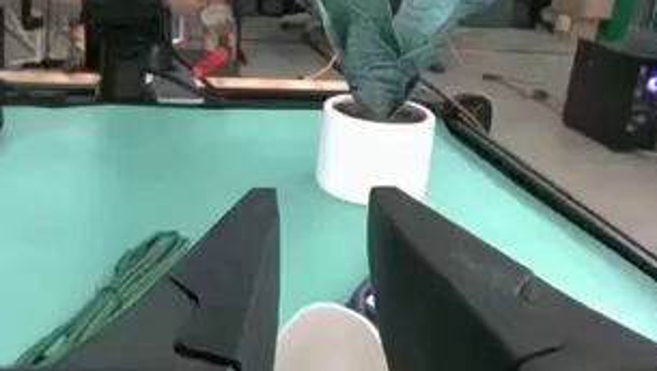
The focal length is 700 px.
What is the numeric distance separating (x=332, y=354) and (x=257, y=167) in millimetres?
320

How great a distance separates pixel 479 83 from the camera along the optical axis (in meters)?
3.947

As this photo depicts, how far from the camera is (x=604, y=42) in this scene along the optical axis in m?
3.335

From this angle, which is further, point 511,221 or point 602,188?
point 602,188

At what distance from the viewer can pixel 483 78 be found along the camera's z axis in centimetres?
405.4

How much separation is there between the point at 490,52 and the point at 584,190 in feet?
6.736

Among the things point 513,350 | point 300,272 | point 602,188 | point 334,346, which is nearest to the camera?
point 513,350

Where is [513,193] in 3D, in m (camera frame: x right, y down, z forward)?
(0.164, 0.005, 0.645)

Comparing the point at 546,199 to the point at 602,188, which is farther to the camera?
the point at 602,188

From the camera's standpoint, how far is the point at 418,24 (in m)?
0.564

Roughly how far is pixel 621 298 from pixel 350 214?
0.200 meters

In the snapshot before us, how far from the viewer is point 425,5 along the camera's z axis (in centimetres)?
57.3

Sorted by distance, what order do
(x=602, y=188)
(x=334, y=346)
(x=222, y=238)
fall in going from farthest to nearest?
(x=602, y=188)
(x=334, y=346)
(x=222, y=238)

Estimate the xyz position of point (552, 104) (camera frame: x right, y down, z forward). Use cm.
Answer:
(115.6, -42.7, 371.0)

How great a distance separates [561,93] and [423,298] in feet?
13.264

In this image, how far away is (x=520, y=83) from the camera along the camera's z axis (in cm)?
401.5

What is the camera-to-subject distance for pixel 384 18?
0.523 m

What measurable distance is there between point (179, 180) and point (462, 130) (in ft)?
1.070

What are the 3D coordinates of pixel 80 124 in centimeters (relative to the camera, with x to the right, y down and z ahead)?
(-23.9, -5.9, 65.6)

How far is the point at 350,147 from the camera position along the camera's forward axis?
1.893 ft

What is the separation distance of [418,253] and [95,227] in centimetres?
44.6

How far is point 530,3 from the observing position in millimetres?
5121

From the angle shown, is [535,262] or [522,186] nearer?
[535,262]
